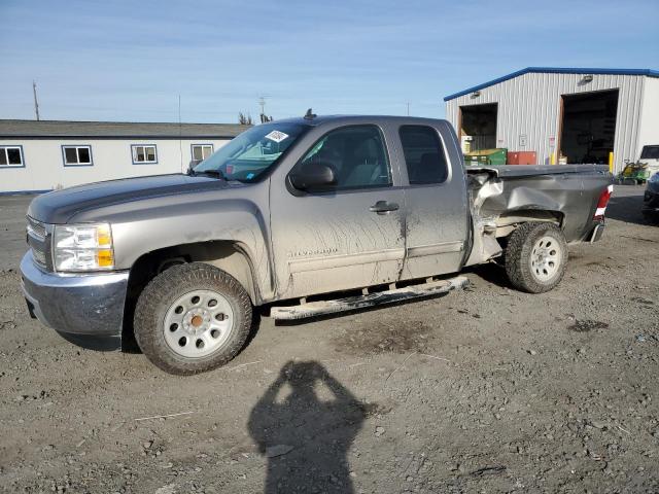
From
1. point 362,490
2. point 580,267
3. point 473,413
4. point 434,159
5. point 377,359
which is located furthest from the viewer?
point 580,267

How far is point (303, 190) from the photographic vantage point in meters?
4.07

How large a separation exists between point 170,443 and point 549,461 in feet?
7.16

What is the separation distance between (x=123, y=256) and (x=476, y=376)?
2705 millimetres

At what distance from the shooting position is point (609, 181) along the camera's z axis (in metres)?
6.19

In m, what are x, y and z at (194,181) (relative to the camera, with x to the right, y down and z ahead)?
(-1.11, -0.53, 4.11)

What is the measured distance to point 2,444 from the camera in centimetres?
301

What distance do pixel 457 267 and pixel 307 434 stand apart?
2643mm

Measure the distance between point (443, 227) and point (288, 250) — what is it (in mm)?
1607

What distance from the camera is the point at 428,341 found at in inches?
176

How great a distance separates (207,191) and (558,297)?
13.2 feet

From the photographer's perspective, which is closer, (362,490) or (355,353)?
(362,490)

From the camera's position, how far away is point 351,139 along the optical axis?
4.46 meters

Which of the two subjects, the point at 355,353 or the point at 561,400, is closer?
the point at 561,400

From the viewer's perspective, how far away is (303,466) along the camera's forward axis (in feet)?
9.05

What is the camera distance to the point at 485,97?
29.5m

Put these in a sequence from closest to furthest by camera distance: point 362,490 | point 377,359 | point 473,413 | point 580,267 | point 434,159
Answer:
1. point 362,490
2. point 473,413
3. point 377,359
4. point 434,159
5. point 580,267

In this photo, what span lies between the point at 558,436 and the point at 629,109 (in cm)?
2515

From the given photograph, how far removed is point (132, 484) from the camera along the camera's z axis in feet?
8.70

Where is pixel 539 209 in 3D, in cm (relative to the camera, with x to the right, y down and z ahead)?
(242, -43, 580)

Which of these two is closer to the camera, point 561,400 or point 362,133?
point 561,400

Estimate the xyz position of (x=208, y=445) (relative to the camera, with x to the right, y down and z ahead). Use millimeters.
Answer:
(-719, 1178, 2992)

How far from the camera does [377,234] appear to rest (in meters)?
4.41
